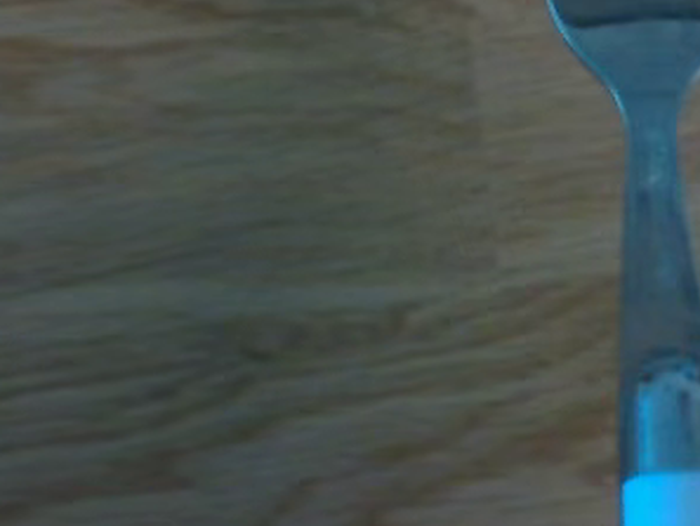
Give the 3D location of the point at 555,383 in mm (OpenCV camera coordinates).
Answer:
(30, 18, 208)

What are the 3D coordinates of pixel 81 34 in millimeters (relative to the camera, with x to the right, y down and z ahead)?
(-43, -37, 231)

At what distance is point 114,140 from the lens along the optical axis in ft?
0.740

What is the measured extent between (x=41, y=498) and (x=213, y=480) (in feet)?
0.084

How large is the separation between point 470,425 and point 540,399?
0.011 meters

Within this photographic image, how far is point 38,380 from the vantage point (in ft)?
0.705

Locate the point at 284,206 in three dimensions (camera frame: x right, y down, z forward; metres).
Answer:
(-0.010, -0.009, 0.220)

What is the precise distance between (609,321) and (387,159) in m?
0.043

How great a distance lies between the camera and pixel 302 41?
0.228 metres

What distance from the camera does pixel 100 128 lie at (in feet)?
0.743

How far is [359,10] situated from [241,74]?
0.022 metres

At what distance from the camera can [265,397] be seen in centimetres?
21.1

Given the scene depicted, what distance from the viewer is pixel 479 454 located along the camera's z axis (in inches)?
8.10

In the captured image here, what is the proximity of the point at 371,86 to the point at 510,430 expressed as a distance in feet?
0.195

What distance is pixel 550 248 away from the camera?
214 millimetres

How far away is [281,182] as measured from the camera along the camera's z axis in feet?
0.725

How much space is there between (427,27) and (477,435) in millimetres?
66

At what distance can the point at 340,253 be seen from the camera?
0.712 feet
